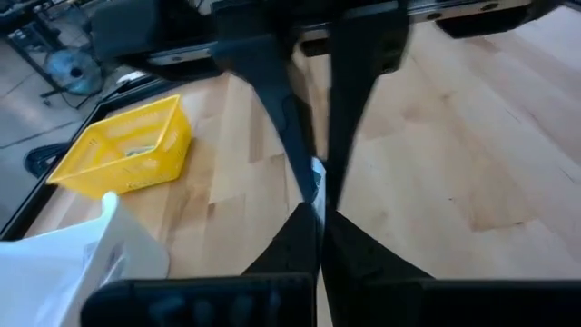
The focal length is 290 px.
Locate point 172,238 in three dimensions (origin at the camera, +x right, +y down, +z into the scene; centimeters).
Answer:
(-12.1, 7.2, 29.2)

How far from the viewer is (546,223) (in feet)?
0.626

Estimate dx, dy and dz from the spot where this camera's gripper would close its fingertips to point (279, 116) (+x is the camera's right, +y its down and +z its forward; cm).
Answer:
(-1.6, -4.0, 1.4)

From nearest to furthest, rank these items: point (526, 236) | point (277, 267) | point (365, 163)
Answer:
point (277, 267), point (526, 236), point (365, 163)

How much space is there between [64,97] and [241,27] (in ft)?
13.464

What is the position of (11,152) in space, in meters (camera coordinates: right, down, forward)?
(-2.905, -0.145, 3.000)

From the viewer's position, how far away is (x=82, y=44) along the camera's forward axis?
325.2 centimetres

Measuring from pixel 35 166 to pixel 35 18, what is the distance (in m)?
3.670

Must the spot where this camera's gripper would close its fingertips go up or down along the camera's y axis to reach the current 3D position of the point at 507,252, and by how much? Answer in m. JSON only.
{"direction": "down", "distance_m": 0.037}

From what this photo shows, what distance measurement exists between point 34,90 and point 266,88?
14.305 feet

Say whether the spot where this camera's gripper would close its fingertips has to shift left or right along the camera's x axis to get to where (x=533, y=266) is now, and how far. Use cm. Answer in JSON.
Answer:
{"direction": "right", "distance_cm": 13.6}

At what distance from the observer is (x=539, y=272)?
174 millimetres

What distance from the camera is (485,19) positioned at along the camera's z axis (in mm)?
135

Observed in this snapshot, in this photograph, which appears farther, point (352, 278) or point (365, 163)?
point (365, 163)

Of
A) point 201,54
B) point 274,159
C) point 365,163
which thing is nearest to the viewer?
point 201,54

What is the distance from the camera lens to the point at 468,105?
0.285m

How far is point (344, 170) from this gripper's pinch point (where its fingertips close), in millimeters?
24

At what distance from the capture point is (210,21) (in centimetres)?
14.0

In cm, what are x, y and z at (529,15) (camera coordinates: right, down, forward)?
(9.8, -6.2, 12.0)

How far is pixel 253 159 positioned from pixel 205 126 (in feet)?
0.414

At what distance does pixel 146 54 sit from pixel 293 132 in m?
0.082

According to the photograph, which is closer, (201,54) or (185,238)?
(201,54)

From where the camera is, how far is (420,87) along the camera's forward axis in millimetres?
327

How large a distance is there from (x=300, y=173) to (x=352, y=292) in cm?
6.6

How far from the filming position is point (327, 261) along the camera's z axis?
0.087 m

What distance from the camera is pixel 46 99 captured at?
3.306m

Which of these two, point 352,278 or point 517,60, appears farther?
point 517,60
